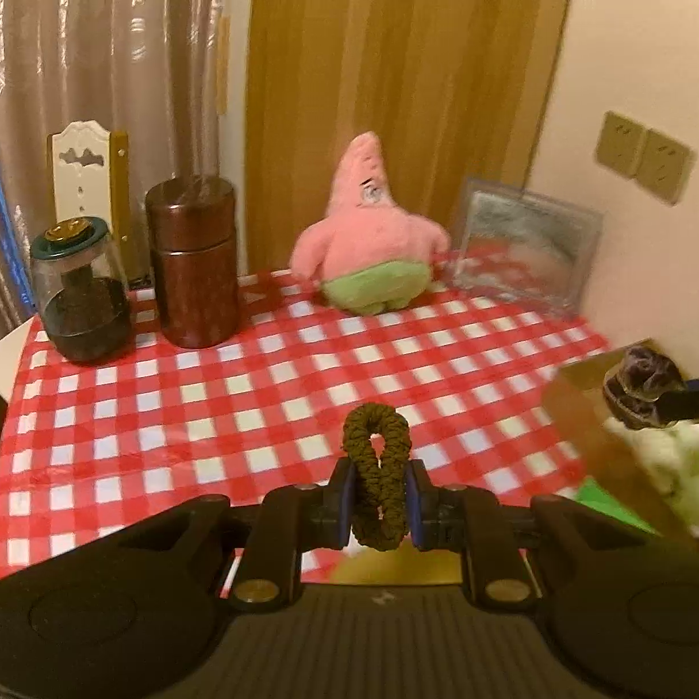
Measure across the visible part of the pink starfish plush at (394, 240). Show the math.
True size ≈ 16.3 cm
Endpoints: (328, 204), (432, 262)
Apparent size = √((432 - 328)² + (262 - 204)²) = 119 px
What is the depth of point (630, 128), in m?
0.476
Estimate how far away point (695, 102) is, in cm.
36.6
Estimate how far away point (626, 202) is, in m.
0.531
